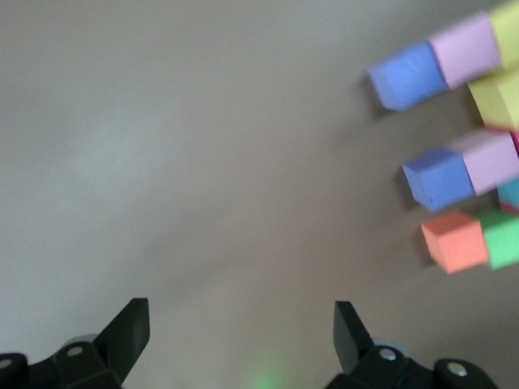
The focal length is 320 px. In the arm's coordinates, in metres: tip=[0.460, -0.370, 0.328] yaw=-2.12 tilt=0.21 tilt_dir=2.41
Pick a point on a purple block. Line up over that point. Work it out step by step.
Purple block: pixel (465, 49)
Going straight down, the gripper lands at: (263, 174)
Error right in the picture ≈ 0.244 m
Error up in the picture ≈ 0.165 m
Picture right, in the arm's axes = (cos(yaw), sin(yaw)) = (cos(-2.12), sin(-2.12)) = (-0.522, -0.853)
Picture up, in the arm's axes = (-sin(yaw), cos(yaw)) = (0.853, -0.522)
Move = error right * picture right + error up * picture up = 0.244 * (-0.522, -0.853) + 0.165 * (0.853, -0.522) = (0.013, -0.294) m
New position = tip + move = (0.460, -0.370) + (0.013, -0.294) = (0.473, -0.664) m
Distance to move = sqrt(0.013^2 + (-0.294)^2) = 0.294 m
Lined up before moving (within 0.02 m)? 0.294 >= 0.02, so no
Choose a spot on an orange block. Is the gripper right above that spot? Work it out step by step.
Orange block: pixel (452, 235)
Going straight down, the gripper lands at: (263, 174)
Error right in the picture ≈ 0.272 m
Error up in the picture ≈ -0.079 m
Picture right, in the arm's axes = (cos(yaw), sin(yaw)) = (cos(-2.12), sin(-2.12)) = (-0.522, -0.853)
Picture up, in the arm's axes = (-sin(yaw), cos(yaw)) = (0.853, -0.522)
Move = error right * picture right + error up * picture up = 0.272 * (-0.522, -0.853) + (-0.079) * (0.853, -0.522) = (-0.209, -0.191) m
New position = tip + move = (0.460, -0.370) + (-0.209, -0.191) = (0.251, -0.561) m
Distance to move = sqrt((-0.209)^2 + (-0.191)^2) = 0.283 m
Lined up (within 0.02 m)? 0.283 >= 0.02, so no
